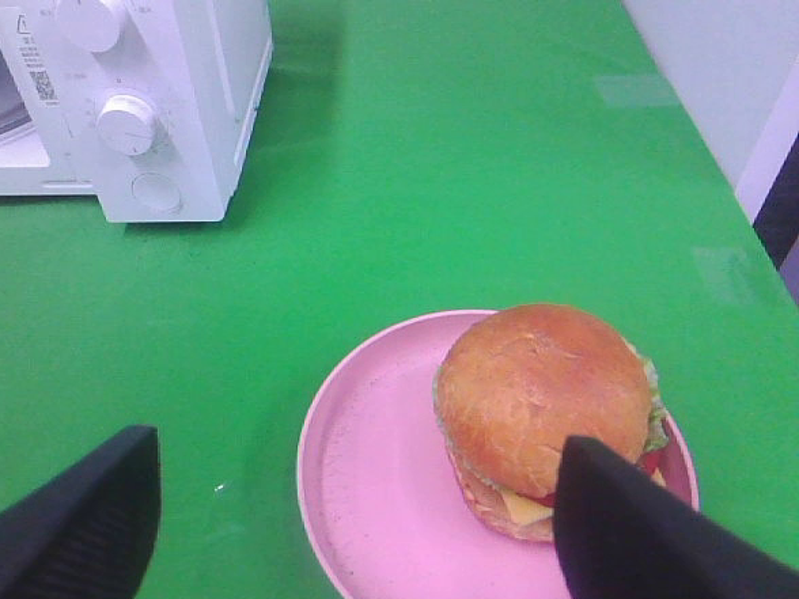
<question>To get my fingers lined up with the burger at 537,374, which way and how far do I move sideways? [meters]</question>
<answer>0.083 meters right, more or less.</answer>
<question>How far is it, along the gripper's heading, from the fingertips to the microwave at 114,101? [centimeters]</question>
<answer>Roughly 37.0 centimeters.</answer>
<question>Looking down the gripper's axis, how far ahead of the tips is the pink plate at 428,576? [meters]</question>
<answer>0.169 meters more.</answer>
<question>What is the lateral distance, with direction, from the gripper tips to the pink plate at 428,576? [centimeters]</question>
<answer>3.6 centimeters right or so.</answer>
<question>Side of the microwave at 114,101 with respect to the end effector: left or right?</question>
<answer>Left!</answer>
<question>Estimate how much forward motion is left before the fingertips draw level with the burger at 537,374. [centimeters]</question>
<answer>Roughly 17.5 centimeters ahead of the tips.</answer>
